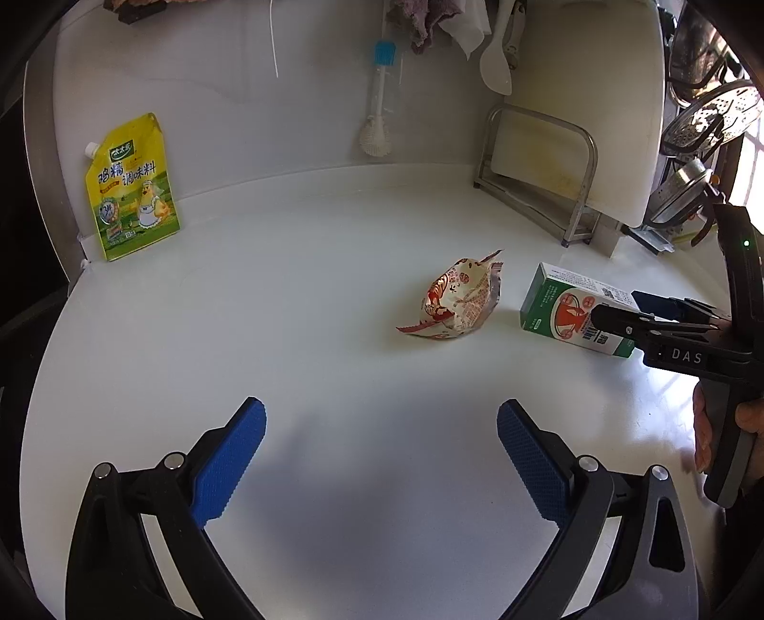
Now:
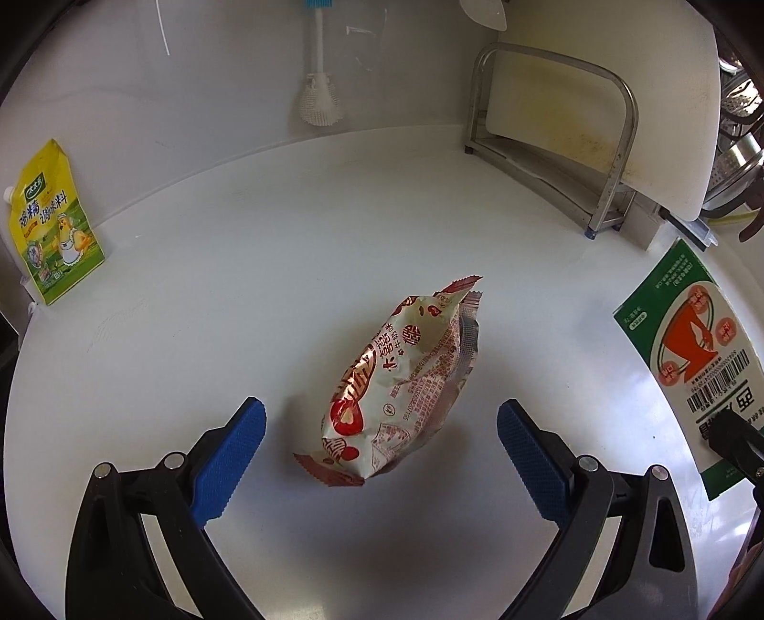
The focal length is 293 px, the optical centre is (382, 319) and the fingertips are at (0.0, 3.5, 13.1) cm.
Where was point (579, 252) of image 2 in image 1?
[558, 256]
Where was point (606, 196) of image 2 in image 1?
[574, 216]
